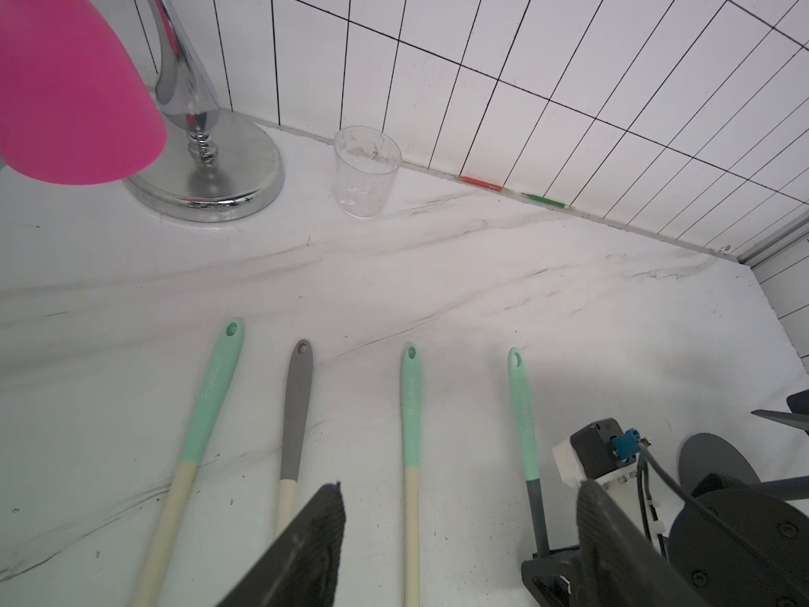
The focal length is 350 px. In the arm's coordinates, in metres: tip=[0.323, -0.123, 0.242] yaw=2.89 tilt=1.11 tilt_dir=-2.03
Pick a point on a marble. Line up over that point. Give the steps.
Marble: pixel (94, 293)
Spot straight below the gripper: (347, 531)
Error right in the image ≈ -0.229 m
Error up in the image ≈ 0.154 m
Image right, in the arm's axes = (cos(yaw), sin(yaw)) = (cos(2.89), sin(2.89)) = (-0.969, 0.249)
Image up, in the arm's axes = (-sin(yaw), cos(yaw)) = (-0.249, -0.969)
Move = error right × image right + error up × image up = -0.229 × (-0.969, 0.249) + 0.154 × (-0.249, -0.969) = (0.184, -0.206) m
Target = tip + move = (0.323, -0.123) + (0.184, -0.206) = (0.507, -0.329) m
Length of the move = √(0.184² + (-0.206)²) = 0.276 m
Lined up before the move (within 0.02 m)? 0.276 ≥ 0.02, so no
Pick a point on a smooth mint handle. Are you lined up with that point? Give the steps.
Smooth mint handle: pixel (227, 346)
Spot straight below the gripper: (347, 531)
Error right in the image ≈ -0.122 m
Error up in the image ≈ 0.125 m
Image right, in the arm's axes = (cos(yaw), sin(yaw)) = (cos(2.89), sin(2.89)) = (-0.969, 0.249)
Image up, in the arm's axes = (-sin(yaw), cos(yaw)) = (-0.249, -0.969)
Move = error right × image right + error up × image up = -0.122 × (-0.969, 0.249) + 0.125 × (-0.249, -0.969) = (0.087, -0.152) m
Target = tip + move = (0.323, -0.123) + (0.087, -0.152) = (0.410, -0.275) m
Length of the move = √(0.087² + (-0.152)²) = 0.175 m
Lined up (within 0.02 m)? 0.175 ≥ 0.02, so no
